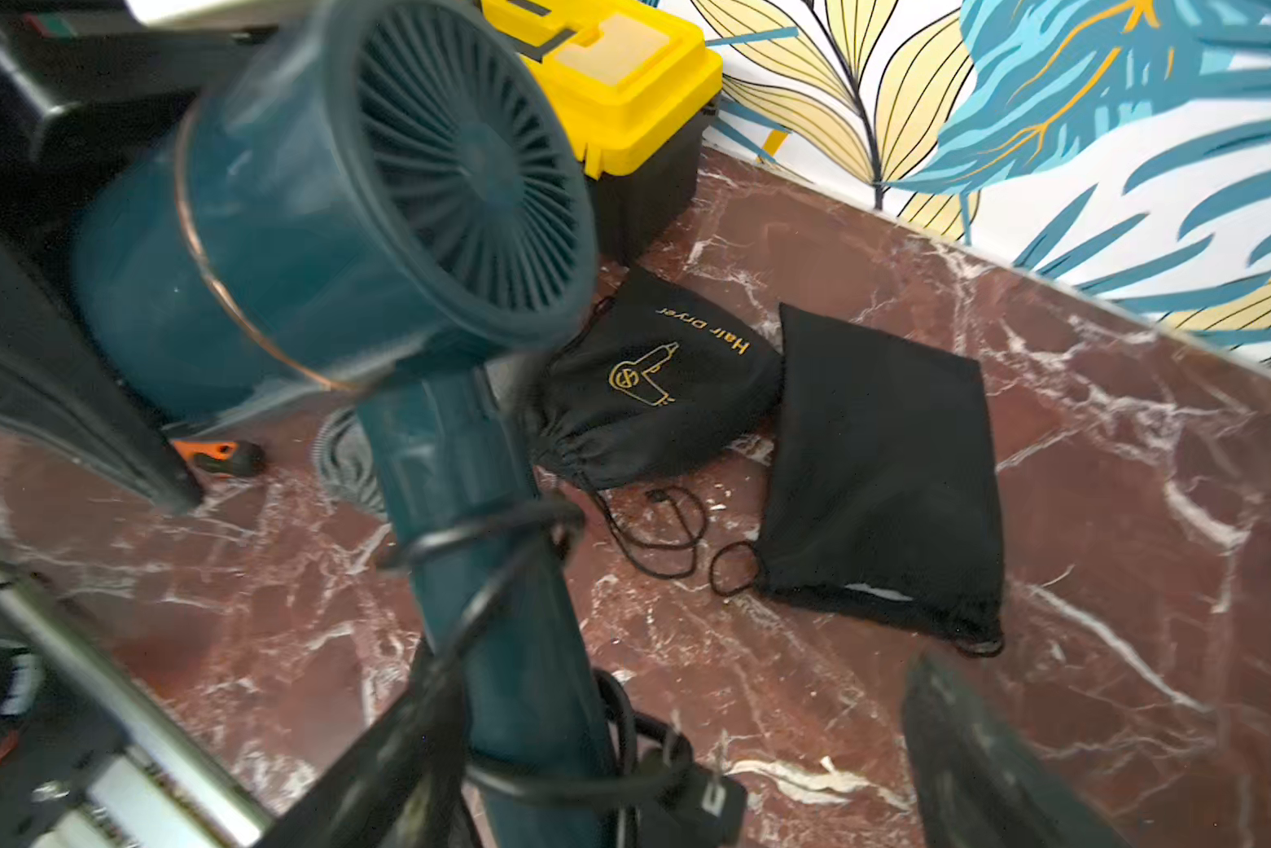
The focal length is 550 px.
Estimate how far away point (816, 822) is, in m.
0.357
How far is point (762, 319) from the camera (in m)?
0.570
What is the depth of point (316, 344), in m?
0.101
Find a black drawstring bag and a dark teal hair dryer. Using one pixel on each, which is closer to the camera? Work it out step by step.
Black drawstring bag: pixel (883, 542), depth ≈ 42.8 cm
Dark teal hair dryer: pixel (350, 239), depth ≈ 8.7 cm
Compare the depths: 8.7 < 42.8
Answer: dark teal hair dryer
